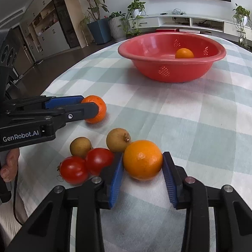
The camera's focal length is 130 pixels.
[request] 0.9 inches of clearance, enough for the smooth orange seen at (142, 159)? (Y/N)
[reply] N
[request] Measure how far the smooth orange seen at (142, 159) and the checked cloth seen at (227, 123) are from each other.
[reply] 4.8 inches
